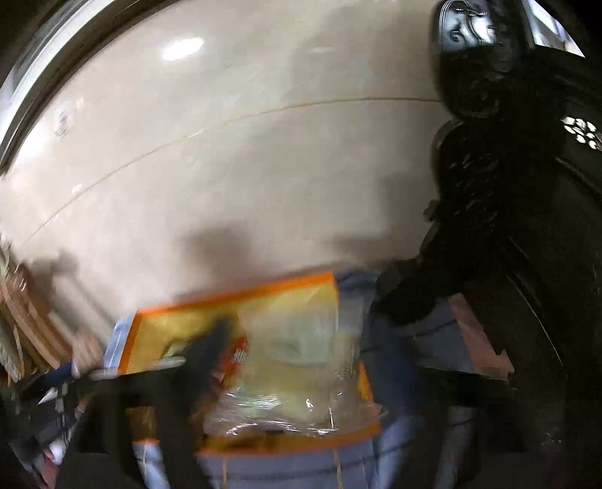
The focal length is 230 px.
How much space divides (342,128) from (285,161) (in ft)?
0.294

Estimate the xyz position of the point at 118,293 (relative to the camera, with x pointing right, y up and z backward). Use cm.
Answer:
(-44.9, -9.8, -42.4)

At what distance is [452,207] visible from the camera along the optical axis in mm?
265

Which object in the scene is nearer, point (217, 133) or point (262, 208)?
point (217, 133)

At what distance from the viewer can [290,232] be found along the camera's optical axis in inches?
14.35

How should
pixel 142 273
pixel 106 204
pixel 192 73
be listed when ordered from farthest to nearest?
pixel 142 273
pixel 106 204
pixel 192 73

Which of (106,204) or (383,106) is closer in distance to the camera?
(383,106)

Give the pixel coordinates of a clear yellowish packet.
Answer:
[297,376]

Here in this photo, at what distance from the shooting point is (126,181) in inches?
11.13

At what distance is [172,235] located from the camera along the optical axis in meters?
0.351

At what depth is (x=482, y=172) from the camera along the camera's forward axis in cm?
23.1

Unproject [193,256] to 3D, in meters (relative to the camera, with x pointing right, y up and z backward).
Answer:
(-0.194, -0.006, -0.379)

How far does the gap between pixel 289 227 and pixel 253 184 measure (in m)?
0.087

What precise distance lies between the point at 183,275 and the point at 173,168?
0.692ft

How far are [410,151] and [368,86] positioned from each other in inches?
4.48

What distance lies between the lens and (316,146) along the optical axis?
0.940ft

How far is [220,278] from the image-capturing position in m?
0.412

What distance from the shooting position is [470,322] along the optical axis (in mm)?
321
